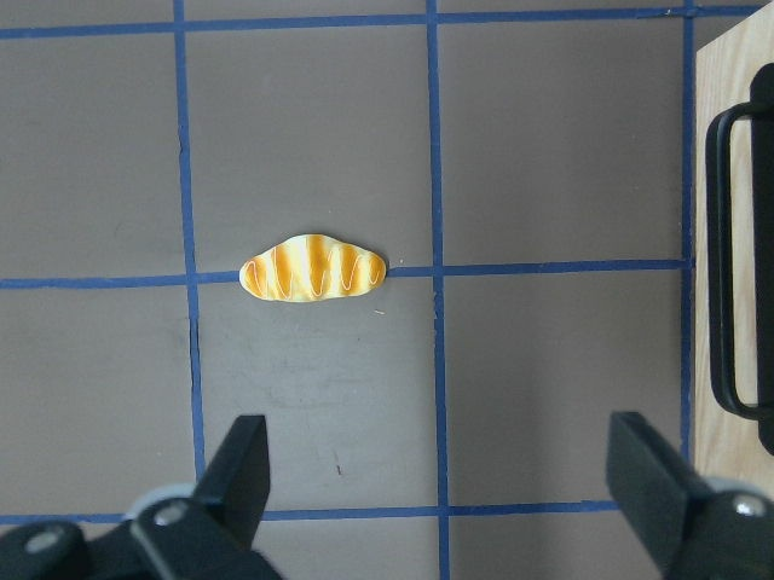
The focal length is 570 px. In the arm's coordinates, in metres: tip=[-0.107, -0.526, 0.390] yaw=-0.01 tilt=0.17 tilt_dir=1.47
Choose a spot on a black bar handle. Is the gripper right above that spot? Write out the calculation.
Black bar handle: pixel (718, 133)
Spot straight below the gripper: (413, 313)
Error right in the image ≈ 0.154 m
Error up in the image ≈ 0.112 m
Image right, in the arm's axes = (cos(yaw), sin(yaw)) = (cos(-0.01), sin(-0.01)) = (1.000, -0.010)
Image up, in the arm's axes = (-sin(yaw), cos(yaw)) = (0.010, 1.000)
Move = error right · image right + error up · image up = 0.154 · (1.000, -0.010) + 0.112 · (0.010, 1.000) = (0.155, 0.110) m
Target = tip + move = (-0.107, -0.526) + (0.155, 0.110) = (0.048, -0.416) m
Distance to move = √(0.155² + 0.110²) = 0.190 m
Lined up (within 0.02 m)? 0.190 ≥ 0.02, so no
